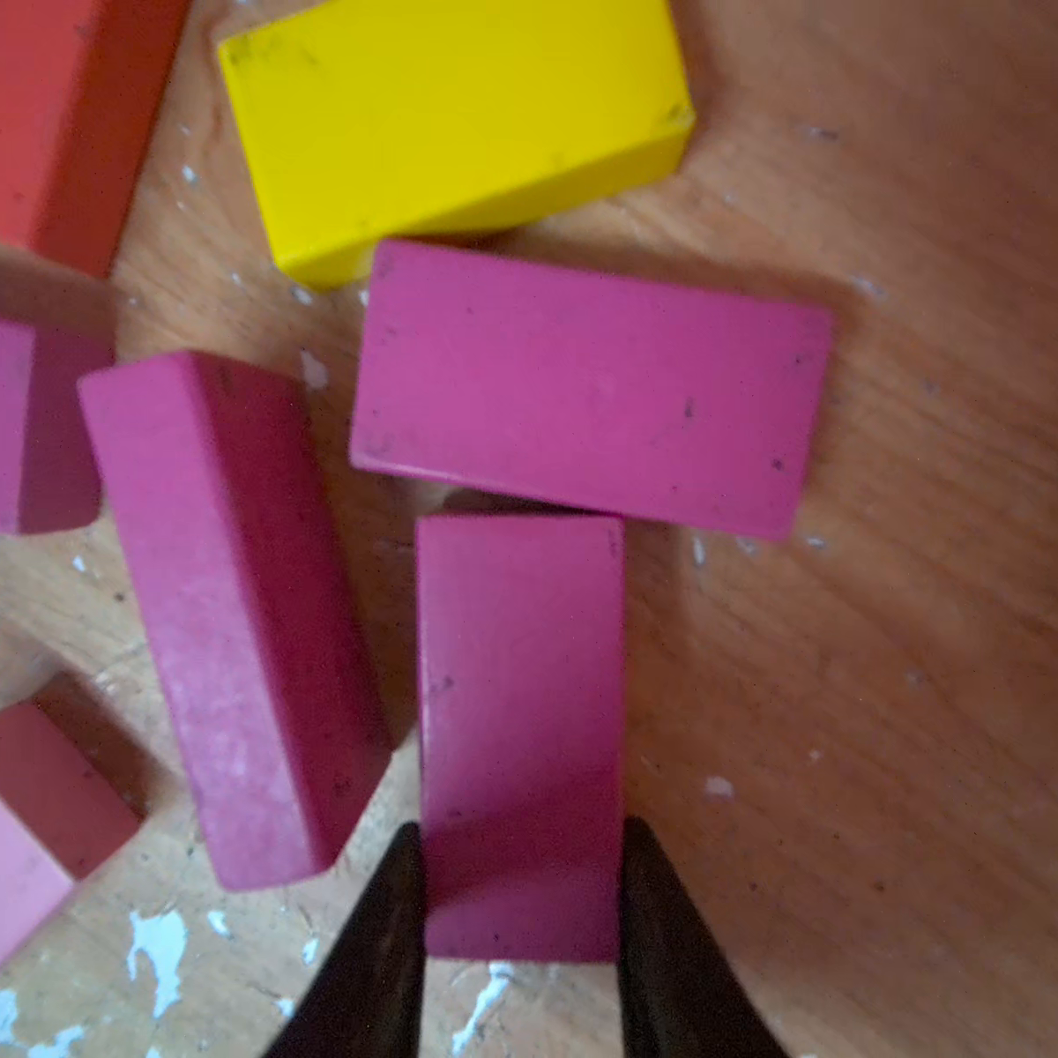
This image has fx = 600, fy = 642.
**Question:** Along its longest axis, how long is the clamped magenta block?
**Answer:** 5.9 cm

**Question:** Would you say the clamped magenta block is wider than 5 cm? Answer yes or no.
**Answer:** no

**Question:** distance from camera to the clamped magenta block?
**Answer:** 8.2 cm

